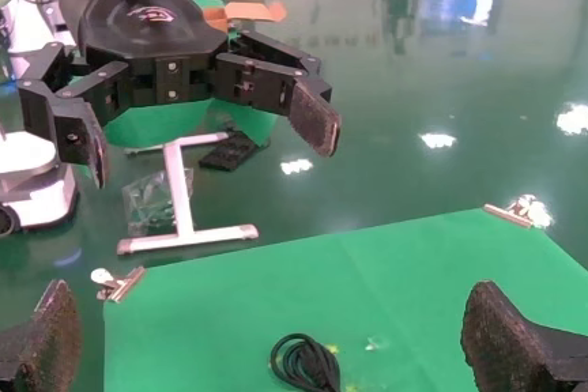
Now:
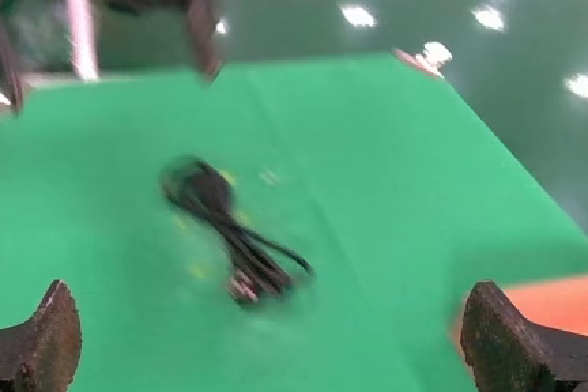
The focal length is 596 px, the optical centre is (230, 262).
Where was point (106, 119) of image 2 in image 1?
[211, 294]
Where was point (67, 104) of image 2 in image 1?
[174, 280]
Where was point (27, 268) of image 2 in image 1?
out of view
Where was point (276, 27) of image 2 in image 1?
[362, 181]
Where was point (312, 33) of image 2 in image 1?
[397, 182]
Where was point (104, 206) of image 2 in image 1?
[215, 385]
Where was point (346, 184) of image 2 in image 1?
[449, 341]
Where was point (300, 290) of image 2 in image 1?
out of view
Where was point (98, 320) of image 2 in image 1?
out of view
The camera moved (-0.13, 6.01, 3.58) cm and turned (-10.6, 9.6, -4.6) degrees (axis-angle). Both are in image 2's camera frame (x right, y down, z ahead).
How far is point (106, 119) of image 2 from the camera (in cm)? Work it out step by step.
Match in image 1: (211, 294)
Lens distortion: small
Corrected for the turn = (211, 294) rotated by (10.6, -9.6, 4.6) degrees = (111, 177)
Disparity in y = 177 - 119 = 58 px
Pixels from centre = 177 - 262 = -85 px
Depth = (focal length * move down - pixels from centre * move ahead) / disparity = (596 * 6.01 - (-85) * 3.58) / 58 = (3581.96 - (-304.3)) / 58 = 3886.26 / 58 = 67.0 cm
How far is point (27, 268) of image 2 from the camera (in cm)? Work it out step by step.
Match in image 1: out of view, so can't triangulate
Estimated depth ≈ 50.4 cm
